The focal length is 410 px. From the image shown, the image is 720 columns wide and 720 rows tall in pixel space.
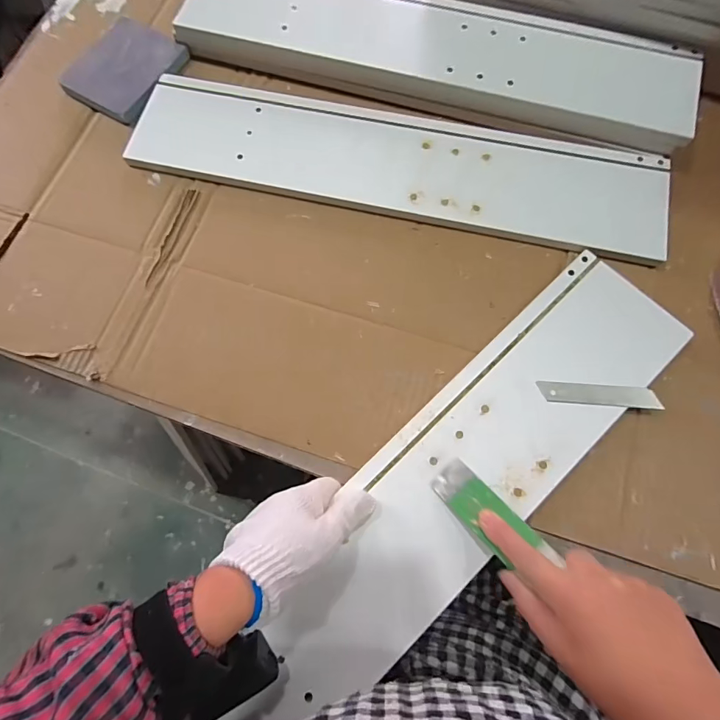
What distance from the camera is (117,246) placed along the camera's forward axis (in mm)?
422

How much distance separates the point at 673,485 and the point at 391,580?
9.97 inches

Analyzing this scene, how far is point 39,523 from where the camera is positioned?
1.164m

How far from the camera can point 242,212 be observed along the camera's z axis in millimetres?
429

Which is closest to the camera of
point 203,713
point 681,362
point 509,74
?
point 203,713

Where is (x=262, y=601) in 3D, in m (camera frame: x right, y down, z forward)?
(-0.063, 0.156, 0.265)

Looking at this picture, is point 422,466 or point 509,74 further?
point 509,74

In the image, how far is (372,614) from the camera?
0.316m

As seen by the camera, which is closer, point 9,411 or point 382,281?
point 382,281

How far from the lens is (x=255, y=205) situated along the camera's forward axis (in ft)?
1.416

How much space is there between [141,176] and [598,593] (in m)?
0.549

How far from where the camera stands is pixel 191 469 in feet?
3.690

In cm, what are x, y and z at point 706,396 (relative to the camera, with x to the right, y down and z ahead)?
(31.2, 3.3, 36.9)

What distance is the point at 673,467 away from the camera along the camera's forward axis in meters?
0.353

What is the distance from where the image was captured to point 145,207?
43.3 cm

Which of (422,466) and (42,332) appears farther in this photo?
(42,332)

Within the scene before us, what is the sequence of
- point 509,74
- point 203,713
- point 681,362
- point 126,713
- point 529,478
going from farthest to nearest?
point 509,74
point 681,362
point 529,478
point 203,713
point 126,713

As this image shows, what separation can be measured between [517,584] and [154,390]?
1.125ft

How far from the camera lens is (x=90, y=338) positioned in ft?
1.311

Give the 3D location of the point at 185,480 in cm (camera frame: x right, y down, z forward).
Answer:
(-47.7, 32.8, 111.7)

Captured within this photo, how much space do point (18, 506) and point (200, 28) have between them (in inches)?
51.00

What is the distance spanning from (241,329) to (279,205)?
0.460ft

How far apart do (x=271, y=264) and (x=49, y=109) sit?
361mm
